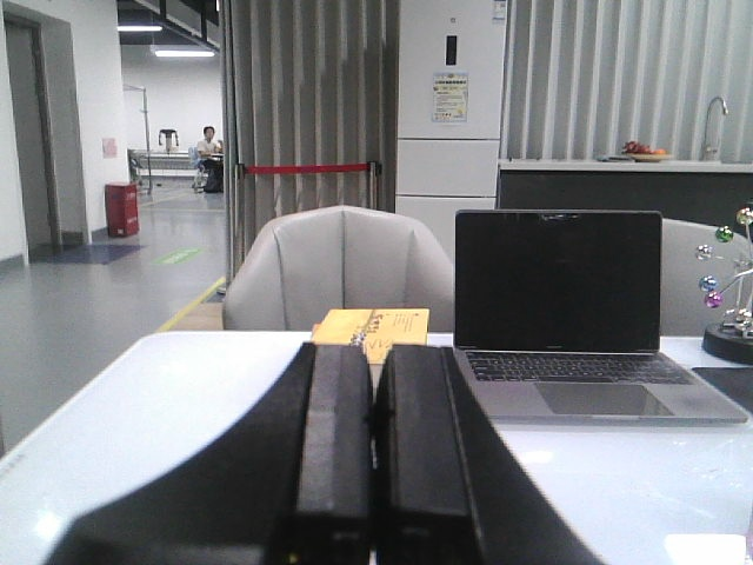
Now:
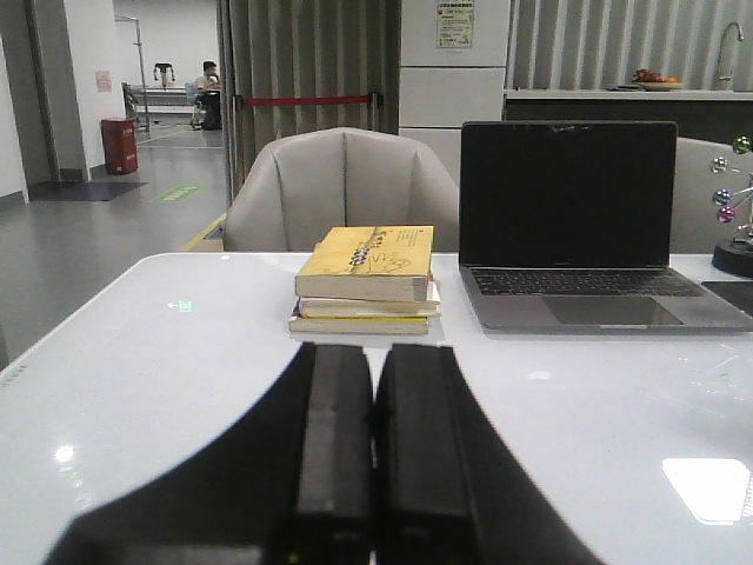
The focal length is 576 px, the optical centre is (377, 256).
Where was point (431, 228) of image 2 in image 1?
[426, 312]
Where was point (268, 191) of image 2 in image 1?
[269, 268]
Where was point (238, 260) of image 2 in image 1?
[237, 340]
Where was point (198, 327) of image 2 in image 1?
[196, 415]
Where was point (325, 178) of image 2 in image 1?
[324, 255]
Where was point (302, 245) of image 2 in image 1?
[301, 322]
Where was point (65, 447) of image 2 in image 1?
hidden
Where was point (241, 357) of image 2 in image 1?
hidden
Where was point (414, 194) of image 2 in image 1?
[411, 273]
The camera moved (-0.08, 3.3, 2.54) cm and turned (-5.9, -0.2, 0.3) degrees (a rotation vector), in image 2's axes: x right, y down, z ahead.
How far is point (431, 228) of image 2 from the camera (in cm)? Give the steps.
Same point in image 1: (426, 312)
Lens distortion: small
Without the rotation = (426, 312) rotated by (5.9, 0.2, -0.3) degrees = (428, 252)
Disparity in y = 252 - 228 = 24 px
Pixels from centre = 252 - 256 = -4 px
Depth = (focal length × move down - pixels from centre × move ahead) / disparity = (576 × 3.3 - (-4) × 2.54) / 24 = (1900.8 - (-10.16)) / 24 = 1910.96 / 24 = 79.6 cm
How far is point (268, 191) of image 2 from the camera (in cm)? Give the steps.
Same point in image 1: (269, 268)
Lens distortion: small
Without the rotation = (269, 268) rotated by (5.9, 0.2, -0.3) degrees = (271, 209)
Disparity in y = 209 - 191 = 18 px
Pixels from centre = 209 - 256 = -47 px
Depth = (focal length × move down - pixels from centre × move ahead) / disparity = (576 × 3.3 - (-47) × 2.54) / 18 = (1900.8 - (-119.38)) / 18 = 2020.18 / 18 = 112.2 cm
